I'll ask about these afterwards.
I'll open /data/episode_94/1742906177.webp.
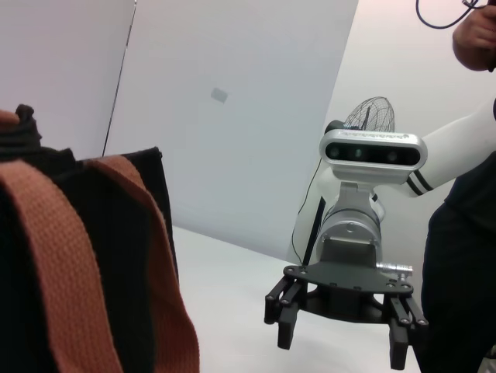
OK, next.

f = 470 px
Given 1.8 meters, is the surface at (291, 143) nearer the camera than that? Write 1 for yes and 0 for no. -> 1
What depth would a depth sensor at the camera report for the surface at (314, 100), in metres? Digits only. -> 0.810
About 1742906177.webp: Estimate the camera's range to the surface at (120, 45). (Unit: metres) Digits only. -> 0.833
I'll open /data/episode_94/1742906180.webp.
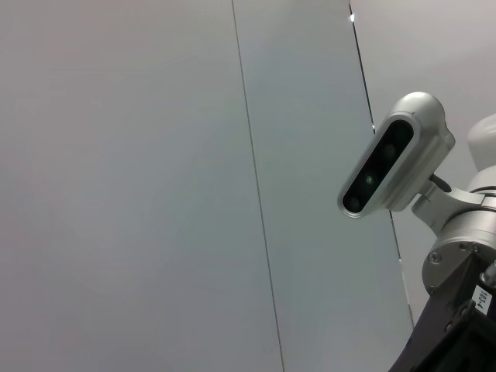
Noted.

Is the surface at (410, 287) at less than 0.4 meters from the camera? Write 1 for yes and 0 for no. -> 0
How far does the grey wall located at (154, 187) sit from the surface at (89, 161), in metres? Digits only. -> 0.080
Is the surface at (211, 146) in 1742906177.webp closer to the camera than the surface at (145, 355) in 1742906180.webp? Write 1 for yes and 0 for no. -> 0
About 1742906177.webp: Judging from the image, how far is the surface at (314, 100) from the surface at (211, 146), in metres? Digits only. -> 0.199
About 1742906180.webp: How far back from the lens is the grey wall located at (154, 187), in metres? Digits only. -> 0.534
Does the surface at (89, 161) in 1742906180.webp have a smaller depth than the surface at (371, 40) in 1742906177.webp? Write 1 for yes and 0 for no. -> 1
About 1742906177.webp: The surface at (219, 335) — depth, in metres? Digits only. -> 0.492
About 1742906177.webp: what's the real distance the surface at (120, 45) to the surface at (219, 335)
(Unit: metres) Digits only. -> 0.563
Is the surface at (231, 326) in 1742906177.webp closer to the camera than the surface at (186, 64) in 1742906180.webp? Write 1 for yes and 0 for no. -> 1
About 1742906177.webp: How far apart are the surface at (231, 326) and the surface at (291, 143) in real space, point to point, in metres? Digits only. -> 0.395
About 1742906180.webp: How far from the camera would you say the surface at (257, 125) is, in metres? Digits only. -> 0.685
